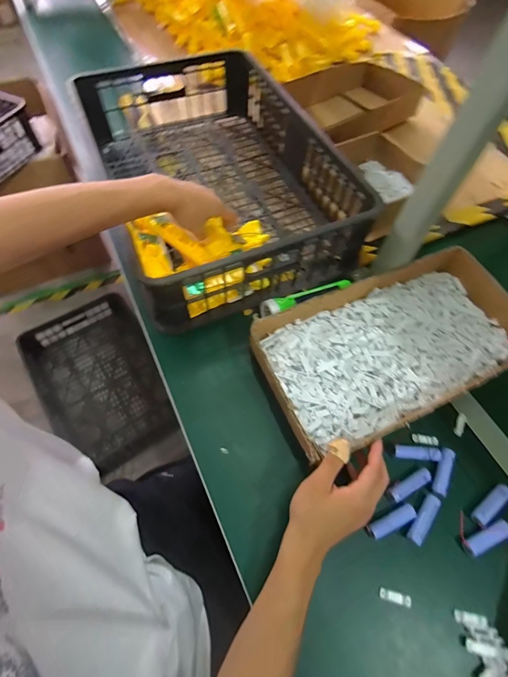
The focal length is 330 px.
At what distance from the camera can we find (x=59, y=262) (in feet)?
4.828

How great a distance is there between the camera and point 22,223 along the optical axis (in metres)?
0.349

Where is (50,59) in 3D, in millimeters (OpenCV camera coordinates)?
(-736, -1011, 1190)

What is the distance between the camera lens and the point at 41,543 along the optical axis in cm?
42.4

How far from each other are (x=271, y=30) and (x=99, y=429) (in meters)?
1.465

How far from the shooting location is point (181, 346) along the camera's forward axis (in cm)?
54.5

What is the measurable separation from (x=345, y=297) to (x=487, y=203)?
52.0cm

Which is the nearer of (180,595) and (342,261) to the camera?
(180,595)

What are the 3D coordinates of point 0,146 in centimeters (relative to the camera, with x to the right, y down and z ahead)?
(-81.6, -62.0, 106.0)

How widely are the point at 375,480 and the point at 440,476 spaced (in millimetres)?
142

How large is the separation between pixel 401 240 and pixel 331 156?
0.216 m

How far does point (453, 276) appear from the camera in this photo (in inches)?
23.73

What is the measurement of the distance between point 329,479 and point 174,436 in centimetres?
88.1

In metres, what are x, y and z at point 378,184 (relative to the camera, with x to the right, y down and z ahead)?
(0.290, -0.360, 0.769)

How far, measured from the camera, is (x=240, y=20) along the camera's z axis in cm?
101.7

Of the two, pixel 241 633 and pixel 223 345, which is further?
pixel 223 345

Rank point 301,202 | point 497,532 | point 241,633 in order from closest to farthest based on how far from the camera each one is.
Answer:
point 241,633, point 497,532, point 301,202

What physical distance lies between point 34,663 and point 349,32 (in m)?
1.643

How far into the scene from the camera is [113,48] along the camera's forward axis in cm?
113.2

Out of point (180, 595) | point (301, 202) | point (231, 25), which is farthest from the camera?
point (231, 25)

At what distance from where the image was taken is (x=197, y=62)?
73.6cm

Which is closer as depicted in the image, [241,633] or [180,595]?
[241,633]

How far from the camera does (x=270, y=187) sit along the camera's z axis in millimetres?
720
